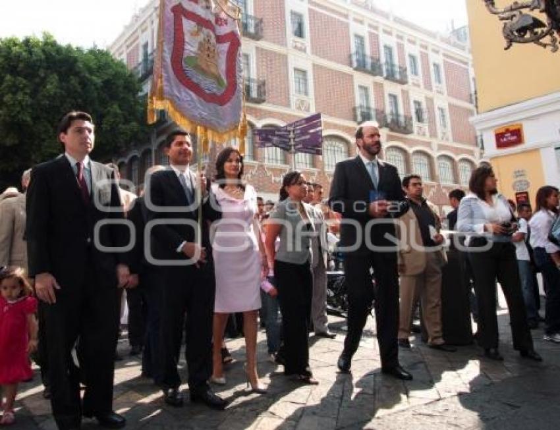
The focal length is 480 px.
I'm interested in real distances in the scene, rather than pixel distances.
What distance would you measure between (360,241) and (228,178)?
4.12 ft

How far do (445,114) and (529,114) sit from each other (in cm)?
2097

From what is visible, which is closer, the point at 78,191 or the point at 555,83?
the point at 78,191

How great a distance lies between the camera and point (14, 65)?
1869 centimetres

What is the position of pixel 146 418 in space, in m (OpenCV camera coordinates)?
(-0.89, 1.35, 3.18)

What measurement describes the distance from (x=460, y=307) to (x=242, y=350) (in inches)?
98.8

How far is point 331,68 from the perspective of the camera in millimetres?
25094

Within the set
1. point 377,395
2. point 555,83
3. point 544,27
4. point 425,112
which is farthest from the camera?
point 425,112

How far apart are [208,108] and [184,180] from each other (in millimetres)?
816

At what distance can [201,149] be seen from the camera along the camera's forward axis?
4105 millimetres

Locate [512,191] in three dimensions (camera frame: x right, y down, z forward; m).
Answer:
(5.43, -0.54, 11.19)

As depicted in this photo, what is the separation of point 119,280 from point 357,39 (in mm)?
26300

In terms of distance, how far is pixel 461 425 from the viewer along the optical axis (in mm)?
2904

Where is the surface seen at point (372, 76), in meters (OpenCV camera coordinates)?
(5.18, -7.77, 26.77)

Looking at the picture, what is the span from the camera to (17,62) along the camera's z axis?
1862cm

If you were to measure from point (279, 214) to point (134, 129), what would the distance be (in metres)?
18.1

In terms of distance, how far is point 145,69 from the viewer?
80.1 feet

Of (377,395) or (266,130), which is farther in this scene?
(266,130)

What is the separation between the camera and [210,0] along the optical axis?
4.43 meters

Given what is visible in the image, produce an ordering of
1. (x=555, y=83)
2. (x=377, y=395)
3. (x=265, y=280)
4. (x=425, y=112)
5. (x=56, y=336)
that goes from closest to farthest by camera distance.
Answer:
(x=56, y=336), (x=377, y=395), (x=265, y=280), (x=555, y=83), (x=425, y=112)

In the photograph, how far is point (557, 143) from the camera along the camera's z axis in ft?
33.9

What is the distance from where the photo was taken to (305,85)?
944 inches

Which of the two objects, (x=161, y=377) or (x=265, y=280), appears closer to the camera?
(x=161, y=377)
